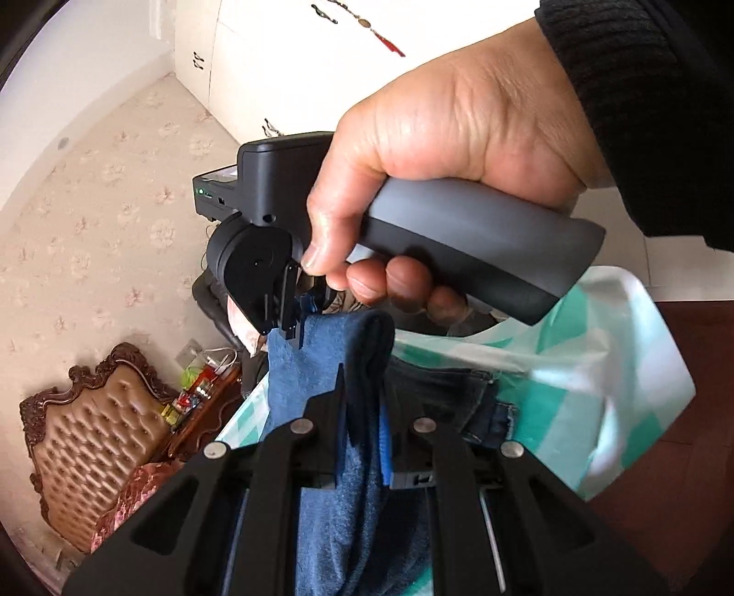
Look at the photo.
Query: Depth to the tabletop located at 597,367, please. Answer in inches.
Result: 4.7
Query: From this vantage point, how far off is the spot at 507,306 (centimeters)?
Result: 8.8
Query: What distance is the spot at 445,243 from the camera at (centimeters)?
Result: 8.9
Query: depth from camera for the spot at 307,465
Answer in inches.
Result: 2.7
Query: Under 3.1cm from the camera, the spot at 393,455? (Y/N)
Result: N
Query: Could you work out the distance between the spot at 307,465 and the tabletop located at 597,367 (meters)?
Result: 0.157
